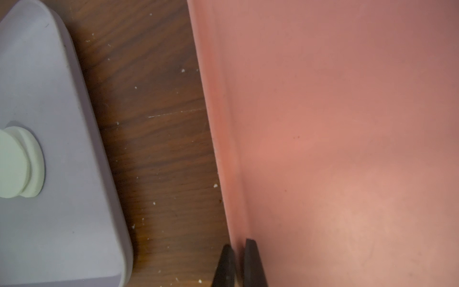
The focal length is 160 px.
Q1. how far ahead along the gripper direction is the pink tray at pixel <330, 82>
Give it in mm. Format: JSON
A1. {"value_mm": 25}

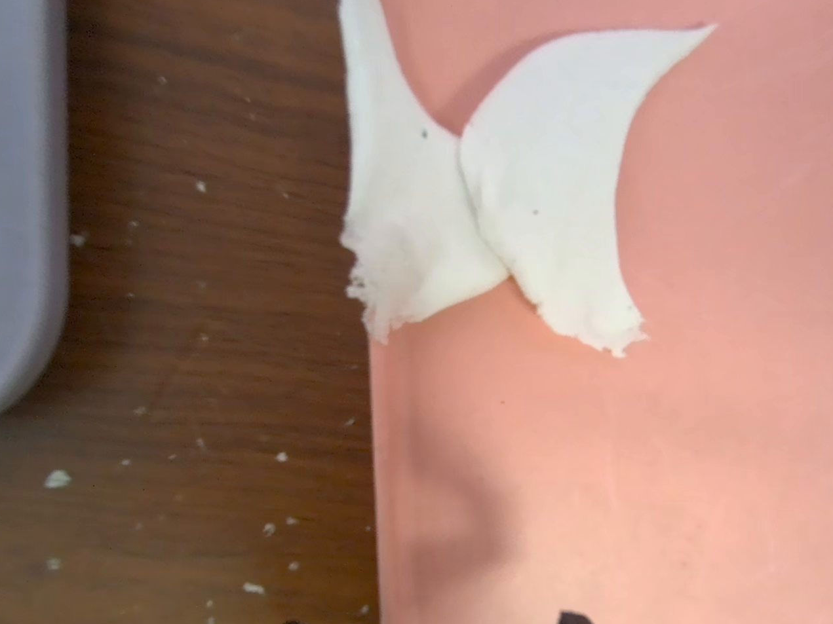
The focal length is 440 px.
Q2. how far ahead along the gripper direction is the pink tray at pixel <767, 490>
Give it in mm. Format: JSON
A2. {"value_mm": 36}

